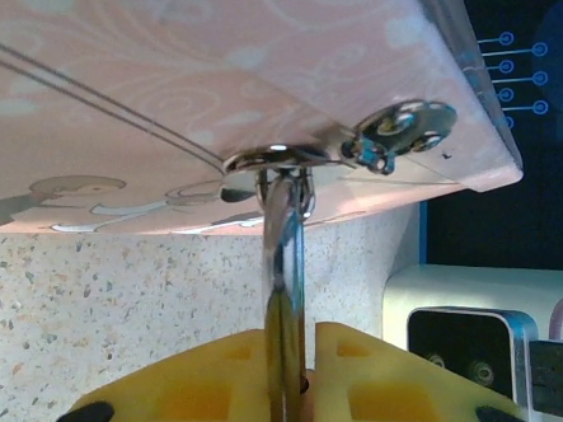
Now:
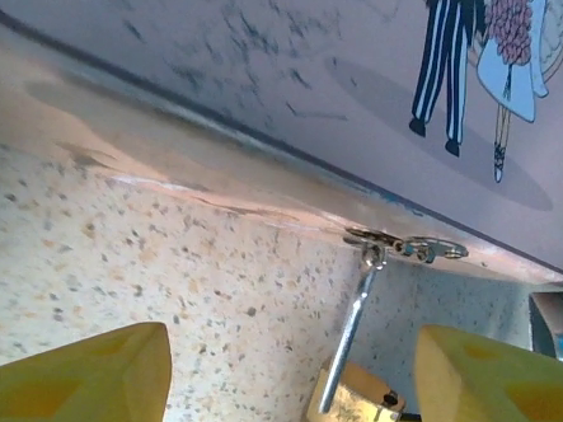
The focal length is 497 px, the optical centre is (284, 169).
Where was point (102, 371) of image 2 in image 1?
on the gripper
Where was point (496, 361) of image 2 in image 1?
on the gripper
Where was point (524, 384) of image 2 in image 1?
on the gripper
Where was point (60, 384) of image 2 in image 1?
on the gripper
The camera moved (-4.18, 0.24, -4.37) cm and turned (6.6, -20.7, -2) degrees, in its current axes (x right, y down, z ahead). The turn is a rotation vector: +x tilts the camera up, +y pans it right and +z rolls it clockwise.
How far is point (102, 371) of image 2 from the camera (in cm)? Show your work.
Match in image 1: it moves with the camera, so can't triangulate
Estimated depth ≈ 7.1 cm
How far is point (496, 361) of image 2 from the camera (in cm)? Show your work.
Match in image 1: it moves with the camera, so can't triangulate
Estimated depth ≈ 7.4 cm
